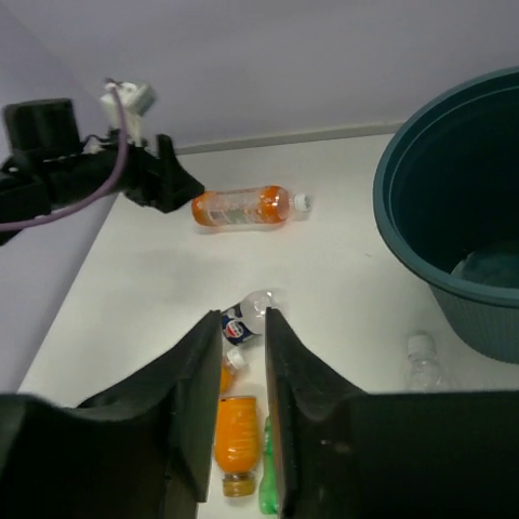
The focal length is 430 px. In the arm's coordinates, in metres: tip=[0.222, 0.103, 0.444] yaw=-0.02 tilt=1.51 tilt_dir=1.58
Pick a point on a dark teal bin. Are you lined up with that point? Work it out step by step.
Dark teal bin: at (488, 195)
Spot straight below the gripper: (434, 486)
Gap right in the picture ≈ 0.140 m
Gap up in the picture ≈ 0.265 m
Picture right, in the arm's axes = (cos(yaw), sin(yaw)) = (cos(-0.02), sin(-0.02)) = (1.000, -0.020)
Picture up, in the arm's axes = (-sin(yaw), cos(yaw)) = (0.020, 1.000)
Move = gap right · picture right + gap up · picture up = 0.140 · (1.000, -0.020) + 0.265 · (0.020, 1.000) = (0.145, 0.262) m
Goal = tip + move = (0.222, 0.103) + (0.145, 0.262) = (0.367, 0.365) m
Length of the move = √(0.145² + 0.262²) = 0.299 m
Lined up (within 0.02 m)? 0.299 ≥ 0.02, so no
